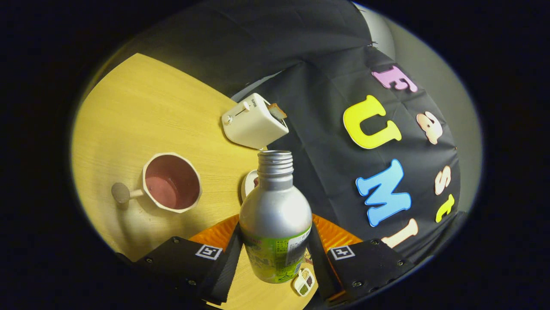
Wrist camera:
- depth at the spot at pixel (188, 222): 187 mm.
- depth at the toaster located at (253, 122): 386 mm.
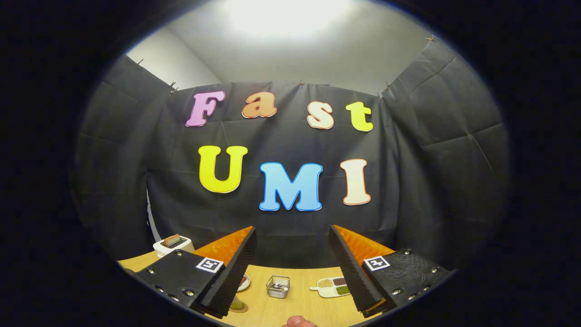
- depth at the spot at pixel (322, 172): 828 mm.
- depth at the spot at pixel (342, 91): 961 mm.
